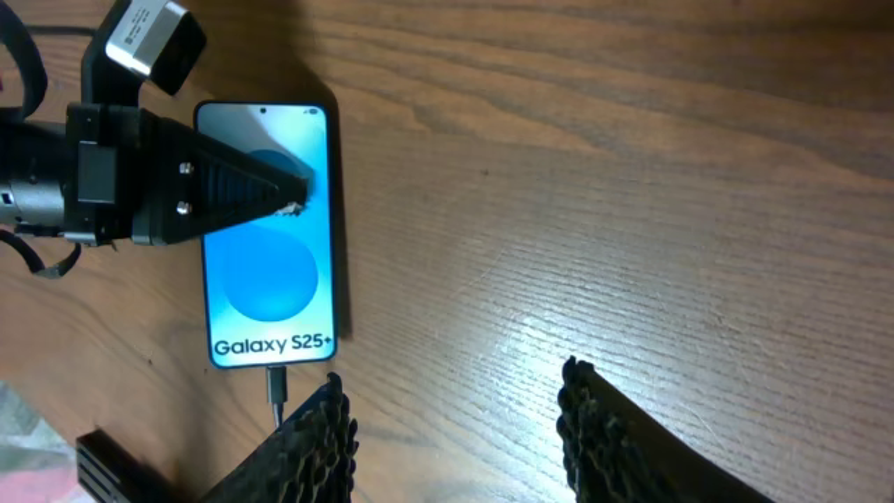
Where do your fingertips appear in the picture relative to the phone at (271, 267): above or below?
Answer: below
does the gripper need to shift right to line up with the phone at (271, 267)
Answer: no
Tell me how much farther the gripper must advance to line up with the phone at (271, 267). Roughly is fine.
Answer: 7 in
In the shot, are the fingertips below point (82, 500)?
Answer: no
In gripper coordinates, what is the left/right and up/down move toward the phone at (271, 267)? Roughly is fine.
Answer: left by 4 in, then down by 2 in
